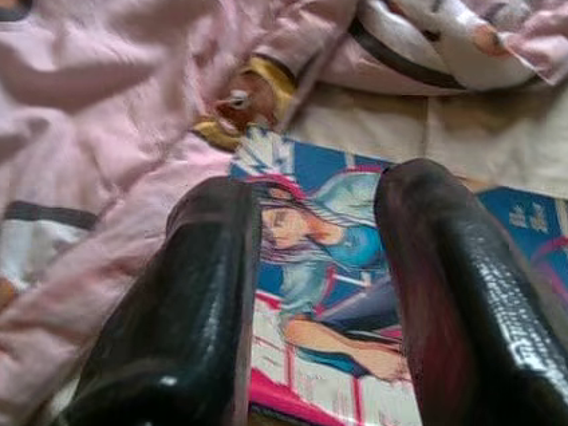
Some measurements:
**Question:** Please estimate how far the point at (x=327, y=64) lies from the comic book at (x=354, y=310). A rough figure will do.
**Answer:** 17 cm

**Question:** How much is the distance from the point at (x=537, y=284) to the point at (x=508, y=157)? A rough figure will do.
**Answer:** 28 cm

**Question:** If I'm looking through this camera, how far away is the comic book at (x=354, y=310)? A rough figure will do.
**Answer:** 27 cm

